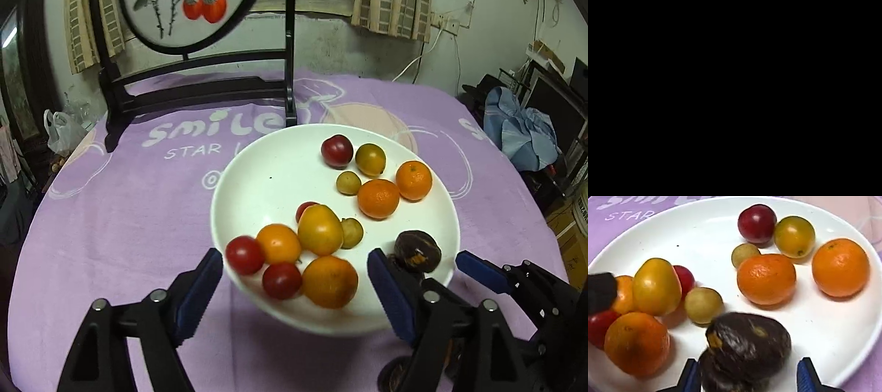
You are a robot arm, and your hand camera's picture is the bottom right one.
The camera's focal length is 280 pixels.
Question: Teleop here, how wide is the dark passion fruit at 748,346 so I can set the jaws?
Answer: Best guess: 4cm.

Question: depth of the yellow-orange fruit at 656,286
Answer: It's about 18cm away.

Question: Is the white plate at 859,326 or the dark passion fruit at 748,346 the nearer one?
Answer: The dark passion fruit, it seems.

